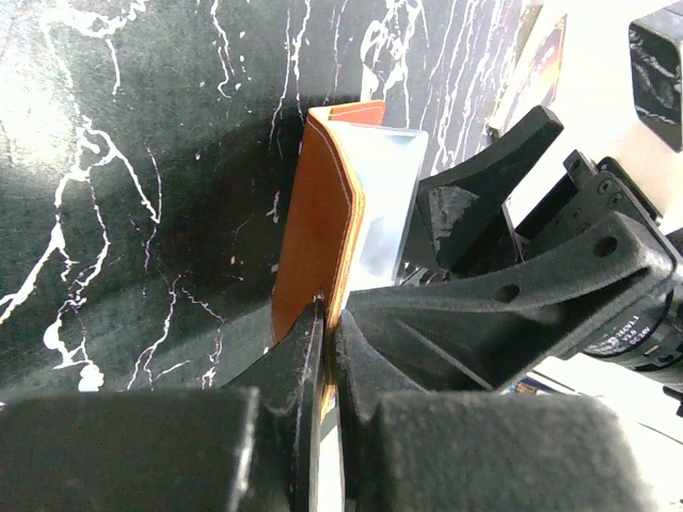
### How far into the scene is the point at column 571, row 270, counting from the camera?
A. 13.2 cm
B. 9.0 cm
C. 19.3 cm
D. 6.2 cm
A

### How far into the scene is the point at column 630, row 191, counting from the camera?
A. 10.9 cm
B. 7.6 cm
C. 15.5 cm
C

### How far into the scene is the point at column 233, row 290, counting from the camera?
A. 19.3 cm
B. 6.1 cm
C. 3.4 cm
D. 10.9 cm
A

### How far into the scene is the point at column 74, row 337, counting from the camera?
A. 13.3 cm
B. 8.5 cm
A

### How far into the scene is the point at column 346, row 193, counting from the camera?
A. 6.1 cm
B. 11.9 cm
B

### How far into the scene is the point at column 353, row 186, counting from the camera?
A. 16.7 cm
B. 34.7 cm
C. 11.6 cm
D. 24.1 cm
C

